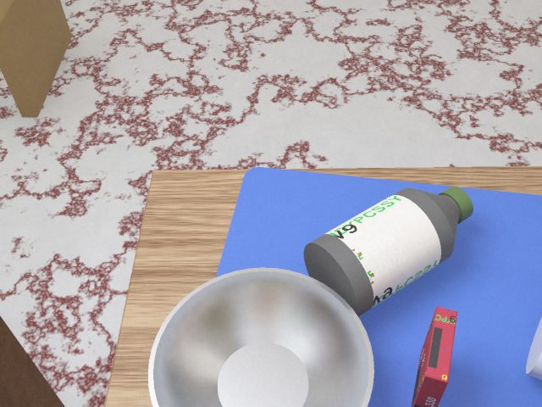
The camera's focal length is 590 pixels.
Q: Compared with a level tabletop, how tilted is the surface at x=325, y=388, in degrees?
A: 33
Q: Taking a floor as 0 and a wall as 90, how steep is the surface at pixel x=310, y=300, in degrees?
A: 48
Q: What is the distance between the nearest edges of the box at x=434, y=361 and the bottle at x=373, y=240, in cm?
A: 4.1
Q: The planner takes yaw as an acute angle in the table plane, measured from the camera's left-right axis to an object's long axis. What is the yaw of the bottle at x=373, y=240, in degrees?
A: 34
